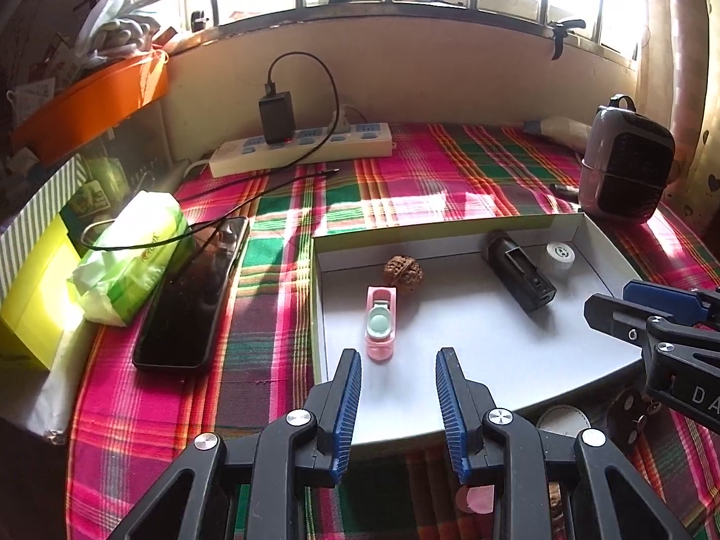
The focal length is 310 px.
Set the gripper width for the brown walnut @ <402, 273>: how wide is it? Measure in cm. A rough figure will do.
3 centimetres.
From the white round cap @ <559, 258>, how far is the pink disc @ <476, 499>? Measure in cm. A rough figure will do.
19 centimetres.
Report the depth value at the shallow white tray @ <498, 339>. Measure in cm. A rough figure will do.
20 centimetres.
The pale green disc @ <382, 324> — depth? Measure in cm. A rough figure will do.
18 centimetres.
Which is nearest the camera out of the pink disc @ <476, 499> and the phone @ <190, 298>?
The pink disc.
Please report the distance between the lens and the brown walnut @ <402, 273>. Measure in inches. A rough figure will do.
8 inches.
